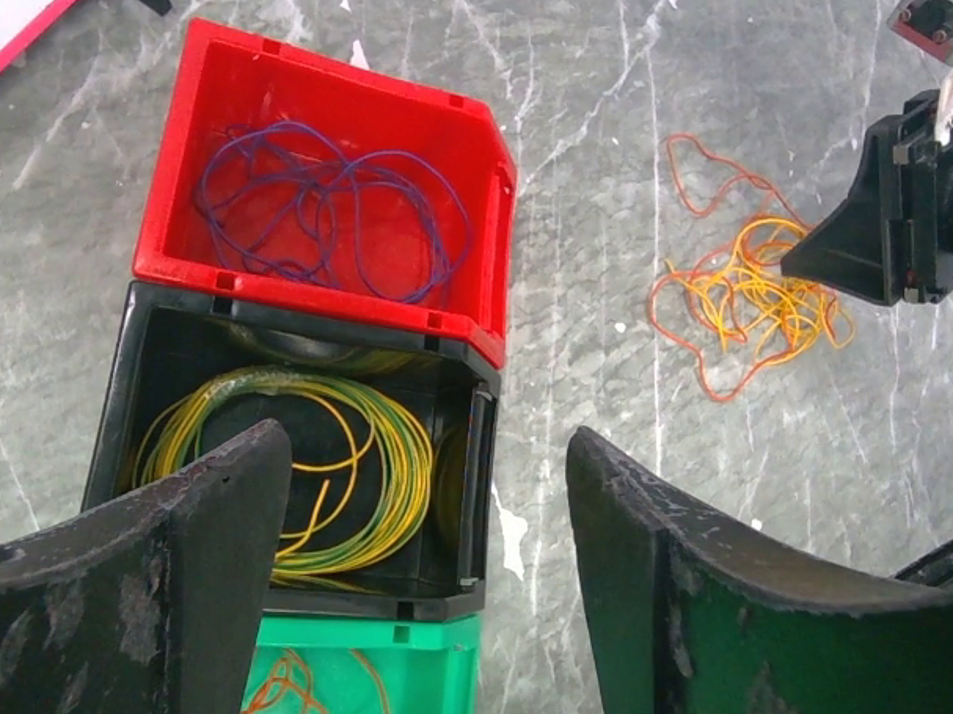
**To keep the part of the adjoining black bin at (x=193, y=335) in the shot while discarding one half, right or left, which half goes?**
right

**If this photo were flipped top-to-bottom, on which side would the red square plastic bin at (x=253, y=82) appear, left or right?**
left

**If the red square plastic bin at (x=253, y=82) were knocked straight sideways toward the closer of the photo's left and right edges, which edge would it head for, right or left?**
left

